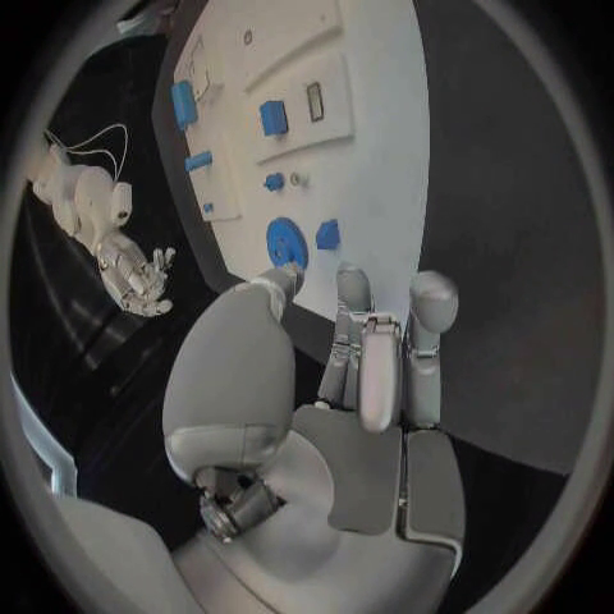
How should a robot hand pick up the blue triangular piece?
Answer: Pinch it gently by its sides.
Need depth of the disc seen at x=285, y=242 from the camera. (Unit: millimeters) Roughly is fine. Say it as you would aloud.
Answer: One hundred eighty-four millimetres.
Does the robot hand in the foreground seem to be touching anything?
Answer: Its thumb tip appears to be at or very near the edge of the round blue piece, but the hand isn't clearly gripping anything.
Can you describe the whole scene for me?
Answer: A grey robotic hand reaches toward a white board holding several blue pieces of different shapes. A second, white robotic arm with a hand is off to the left over a black surface. The view is round with dark corners, as if seen through a wide-angle lens.
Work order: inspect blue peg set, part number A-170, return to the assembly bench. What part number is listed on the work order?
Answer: The part number listed is A-170.
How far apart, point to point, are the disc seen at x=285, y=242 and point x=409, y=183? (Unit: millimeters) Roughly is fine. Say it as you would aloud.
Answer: One hundred thirty-one millimetres.
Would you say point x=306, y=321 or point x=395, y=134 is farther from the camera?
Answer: Point x=306, y=321.
